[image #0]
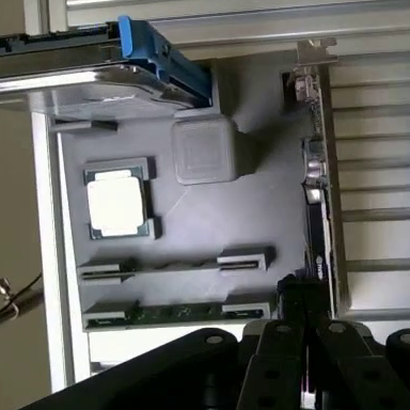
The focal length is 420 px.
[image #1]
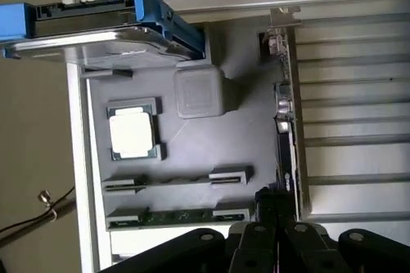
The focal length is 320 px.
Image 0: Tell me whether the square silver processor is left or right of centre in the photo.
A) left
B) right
A)
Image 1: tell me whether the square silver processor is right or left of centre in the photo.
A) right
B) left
B)
